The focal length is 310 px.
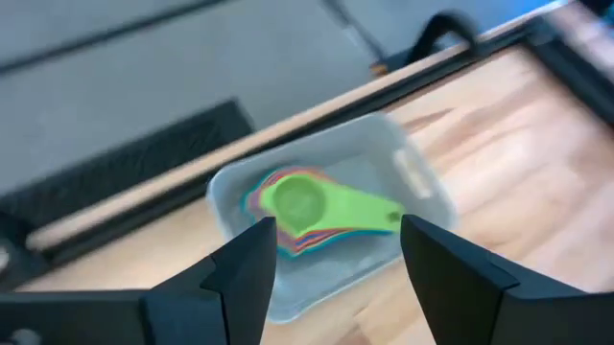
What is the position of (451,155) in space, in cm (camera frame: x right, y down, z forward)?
(18.8, -2.6, 41.2)

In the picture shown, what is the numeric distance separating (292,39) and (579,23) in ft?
3.940

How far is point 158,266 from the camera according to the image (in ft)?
1.004

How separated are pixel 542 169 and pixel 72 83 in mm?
1612

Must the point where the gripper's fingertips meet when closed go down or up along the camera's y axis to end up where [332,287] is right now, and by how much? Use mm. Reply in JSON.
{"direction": "down", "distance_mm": 95}

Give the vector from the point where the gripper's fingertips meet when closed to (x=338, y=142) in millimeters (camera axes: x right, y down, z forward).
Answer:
(19, -53, 209)

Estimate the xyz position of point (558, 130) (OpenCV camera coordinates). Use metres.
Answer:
(0.366, -0.066, 0.451)

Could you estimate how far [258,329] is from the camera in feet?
0.271

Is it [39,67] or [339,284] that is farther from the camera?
[39,67]

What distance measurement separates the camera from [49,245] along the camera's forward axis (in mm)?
284

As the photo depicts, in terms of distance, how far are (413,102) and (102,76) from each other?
1.397 m

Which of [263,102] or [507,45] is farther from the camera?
[263,102]

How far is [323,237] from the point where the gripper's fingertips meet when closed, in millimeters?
168

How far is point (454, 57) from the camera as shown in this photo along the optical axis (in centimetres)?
46.8

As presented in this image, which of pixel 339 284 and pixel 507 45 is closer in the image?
pixel 339 284

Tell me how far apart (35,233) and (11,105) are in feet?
4.370

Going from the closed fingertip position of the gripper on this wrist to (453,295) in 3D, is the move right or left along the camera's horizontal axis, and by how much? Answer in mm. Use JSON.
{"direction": "right", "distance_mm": 24}

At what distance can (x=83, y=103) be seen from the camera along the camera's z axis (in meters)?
1.250

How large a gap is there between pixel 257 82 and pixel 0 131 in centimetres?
98.0

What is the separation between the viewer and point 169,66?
1.358 metres

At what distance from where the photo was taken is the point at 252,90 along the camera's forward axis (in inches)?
52.77

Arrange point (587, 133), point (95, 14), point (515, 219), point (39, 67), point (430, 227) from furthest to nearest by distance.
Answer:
point (95, 14), point (39, 67), point (587, 133), point (515, 219), point (430, 227)

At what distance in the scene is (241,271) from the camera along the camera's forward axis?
68mm

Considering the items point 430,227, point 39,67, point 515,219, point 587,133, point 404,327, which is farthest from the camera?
point 39,67

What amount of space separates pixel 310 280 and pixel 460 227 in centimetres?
19.1

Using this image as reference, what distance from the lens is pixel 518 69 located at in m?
0.500

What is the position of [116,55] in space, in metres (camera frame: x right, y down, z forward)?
(-0.860, -0.536, 1.368)
